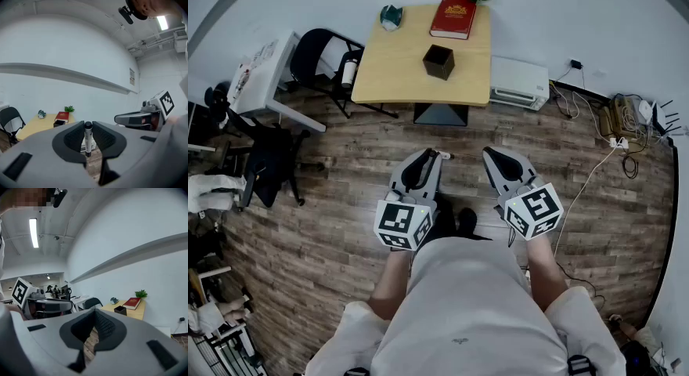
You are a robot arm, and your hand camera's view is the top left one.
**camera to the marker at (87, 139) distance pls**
About 11.0 centimetres.

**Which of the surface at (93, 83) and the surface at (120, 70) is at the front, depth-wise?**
The surface at (93, 83).

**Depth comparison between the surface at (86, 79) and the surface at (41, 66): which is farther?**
The surface at (86, 79).

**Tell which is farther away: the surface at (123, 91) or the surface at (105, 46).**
The surface at (123, 91).

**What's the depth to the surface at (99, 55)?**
About 104.4 centimetres.

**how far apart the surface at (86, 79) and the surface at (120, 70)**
About 102.0 centimetres.

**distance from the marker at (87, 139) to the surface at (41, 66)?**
About 105.8 centimetres.

